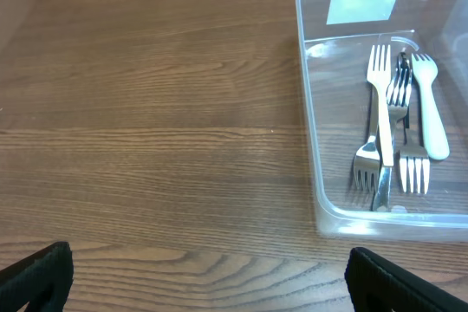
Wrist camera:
Question: sideways + vertical offset from gripper axis to the white plastic fork at pixel (379, 73)
A rough figure will do.
Answer: Jog 22 centimeters to the right and 1 centimeter up.

Question: Left/right offset of the pale utensil handle at pixel (434, 139) with respect to the end effector? A rough figure will do.
Answer: About 24 centimeters to the right, I think.

Question: how much further forward from the gripper tips to the white plastic fork at pixel (379, 73)
A rough figure will do.
Answer: Around 30 centimeters forward.

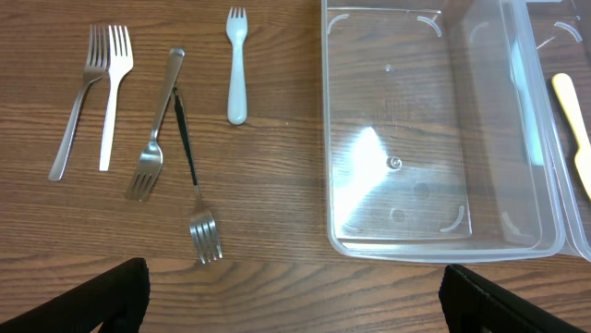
Question: sideways + vertical offset from gripper axis to the white fork at pixel (122, 55)
A rough figure will do.
Answer: Jog 21 centimeters to the left and 4 centimeters up.

Question: Left/right offset of the metal fork at pixel (97, 58) with respect to the end effector? A rough figure will do.
Answer: About 24 centimeters to the left, I think.

Question: how much further forward from the gripper tips to the white fork at pixel (122, 55)
A rough figure will do.
Answer: Around 31 centimeters forward.

